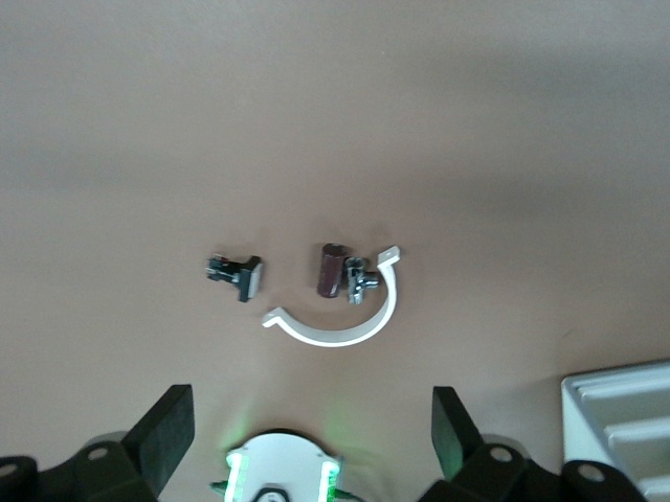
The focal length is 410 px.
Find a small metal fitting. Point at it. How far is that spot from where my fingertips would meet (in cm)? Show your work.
Where the fingertips would meet: at (312, 408), depth ≈ 16.4 cm
Small metal fitting: at (359, 279), depth ≈ 48.8 cm
Ahead = object depth − fingertip depth = 48.8 − 16.4 = 32.4 cm
Right of the fingertips ≈ 3.6 cm
Down from the fingertips ≈ -3.3 cm
Straight-line distance = √(ahead² + right² + down²) = √(32.4² + 3.6² + (-3.3)²) = 32.8 cm
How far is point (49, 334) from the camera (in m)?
0.580
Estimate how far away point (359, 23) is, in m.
0.369
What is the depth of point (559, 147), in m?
0.416
